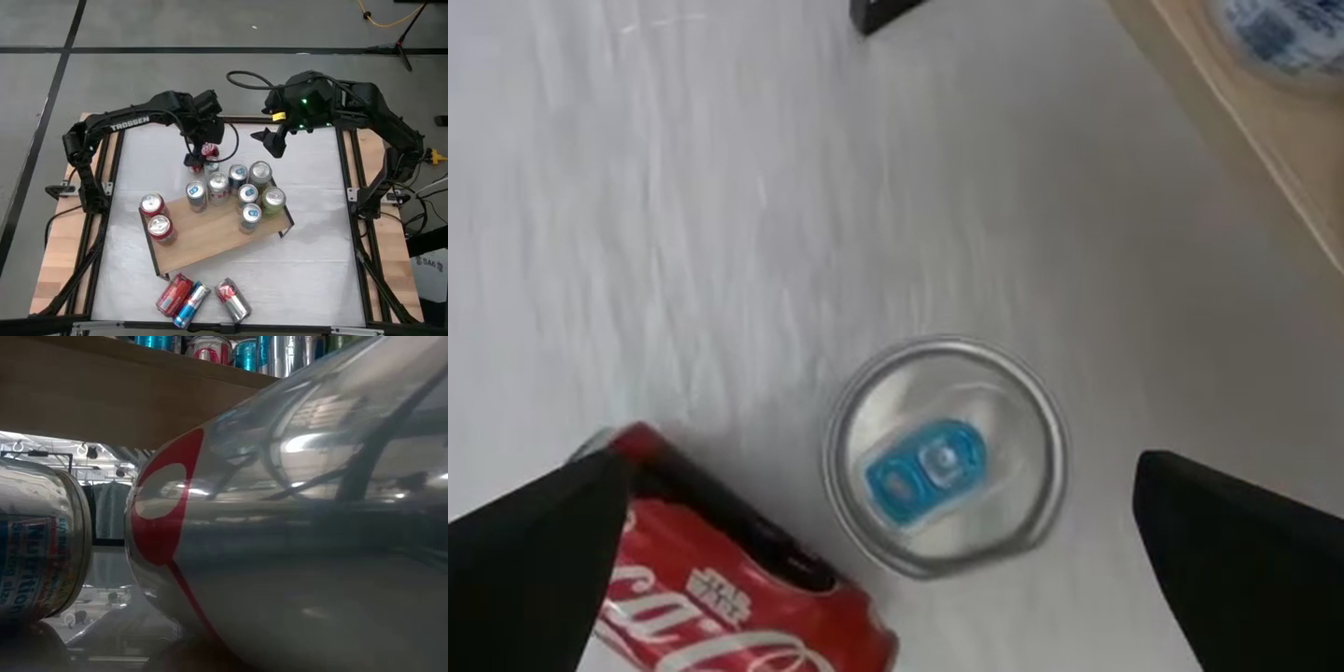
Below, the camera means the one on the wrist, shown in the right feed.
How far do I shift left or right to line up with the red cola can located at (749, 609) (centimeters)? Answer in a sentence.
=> The arm's lateral step to align the jaws with the red cola can located at (749, 609) is 2.8 centimeters left.
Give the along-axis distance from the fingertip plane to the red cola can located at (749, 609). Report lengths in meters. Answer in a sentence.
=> The forward offset of the red cola can located at (749, 609) from the gripper's fingertips along the gripper's axis is 0.076 meters.
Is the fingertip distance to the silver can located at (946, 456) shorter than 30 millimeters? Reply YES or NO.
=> NO
